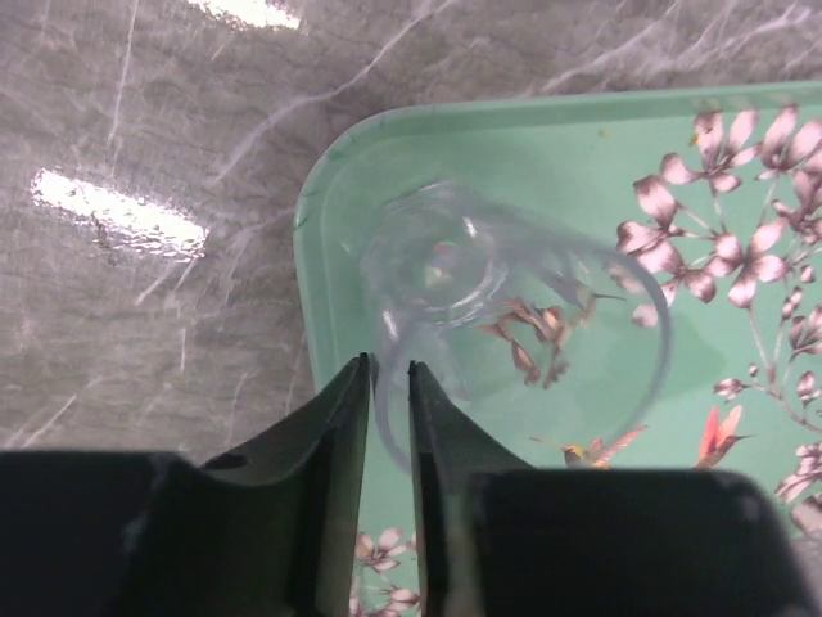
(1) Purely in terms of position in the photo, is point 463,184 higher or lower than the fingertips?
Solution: higher
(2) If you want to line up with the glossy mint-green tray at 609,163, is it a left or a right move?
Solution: right
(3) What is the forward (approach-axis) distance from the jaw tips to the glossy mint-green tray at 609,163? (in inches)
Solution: 4.1 inches
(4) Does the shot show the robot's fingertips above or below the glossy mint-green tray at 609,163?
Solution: below
